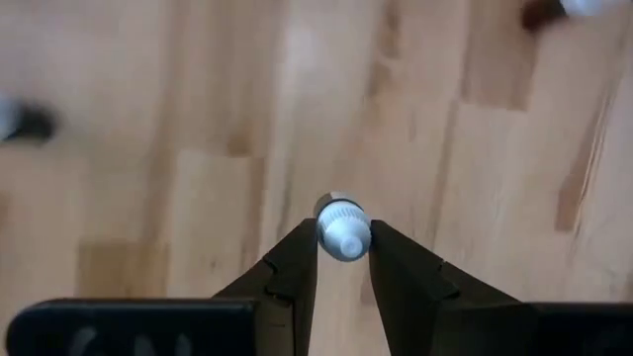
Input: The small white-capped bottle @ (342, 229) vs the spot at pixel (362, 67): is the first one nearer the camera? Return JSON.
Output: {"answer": true}
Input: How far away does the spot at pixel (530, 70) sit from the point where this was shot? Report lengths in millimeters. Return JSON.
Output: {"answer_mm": 169}
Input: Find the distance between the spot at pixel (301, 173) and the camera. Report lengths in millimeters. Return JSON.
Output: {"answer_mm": 163}
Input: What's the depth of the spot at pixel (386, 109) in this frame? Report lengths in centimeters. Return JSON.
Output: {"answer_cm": 16.3}
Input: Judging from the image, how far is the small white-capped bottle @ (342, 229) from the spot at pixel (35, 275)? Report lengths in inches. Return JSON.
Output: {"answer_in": 6.3}
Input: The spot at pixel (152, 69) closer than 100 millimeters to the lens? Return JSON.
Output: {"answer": false}
